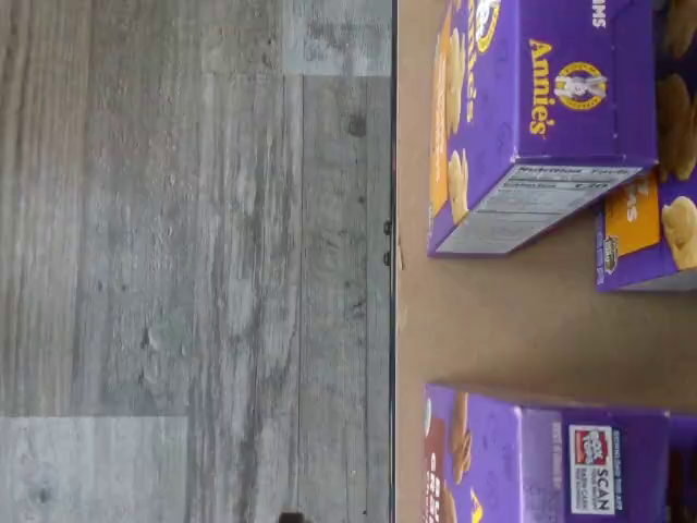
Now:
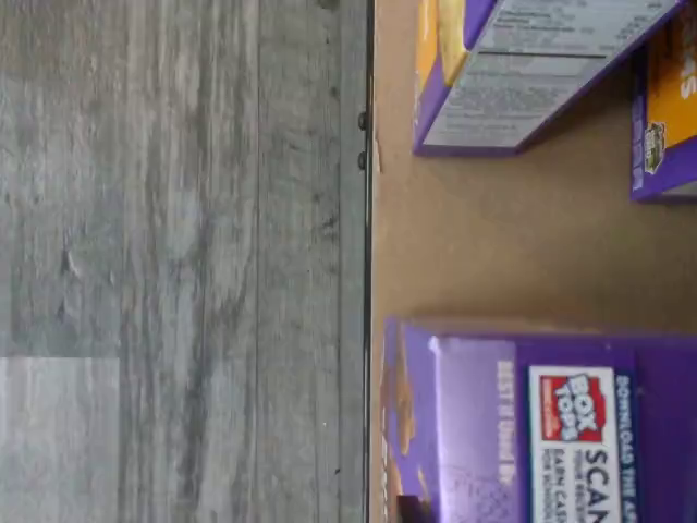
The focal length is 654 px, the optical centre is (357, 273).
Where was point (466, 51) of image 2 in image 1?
[468, 210]
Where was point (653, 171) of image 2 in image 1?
[611, 272]
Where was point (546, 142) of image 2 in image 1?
[529, 246]
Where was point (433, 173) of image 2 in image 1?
[443, 270]
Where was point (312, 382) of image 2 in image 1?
[344, 437]
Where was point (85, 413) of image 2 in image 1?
[159, 462]
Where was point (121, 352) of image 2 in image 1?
[189, 411]
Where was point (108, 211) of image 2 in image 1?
[181, 296]
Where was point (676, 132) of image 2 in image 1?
[625, 245]
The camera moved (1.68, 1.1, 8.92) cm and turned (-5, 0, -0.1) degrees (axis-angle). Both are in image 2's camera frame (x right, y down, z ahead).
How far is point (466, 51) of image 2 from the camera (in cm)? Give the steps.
Match in image 1: (468, 210)
Lens distortion: small
Corrected for the turn = (468, 210) rotated by (5, 0, 0.1) degrees = (470, 152)
Parallax in y = 152 − 51 = 101 px
Pixels from centre = 152 − 273 = -121 px
Depth = (focal length × move down − pixels from centre × move ahead) ÷ parallax = (654 × 1.1 − (-121) × 8.92) ÷ 101 = (719.4 − (-1079.32)) ÷ 101 = 1798.72 ÷ 101 = 17.8 cm
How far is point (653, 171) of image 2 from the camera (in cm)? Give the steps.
Match in image 1: (611, 272)
Lens distortion: small
Corrected for the turn = (611, 272) rotated by (5, 0, 0.1) degrees = (612, 215)
Parallax in y = 215 − 171 = 44 px
Pixels from centre = 215 − 273 = -58 px
Depth = (focal length × move down − pixels from centre × move ahead) ÷ parallax = (654 × 1.1 − (-58) × 8.92) ÷ 44 = (719.4 − (-517.36)) ÷ 44 = 1236.76 ÷ 44 = 28.1 cm
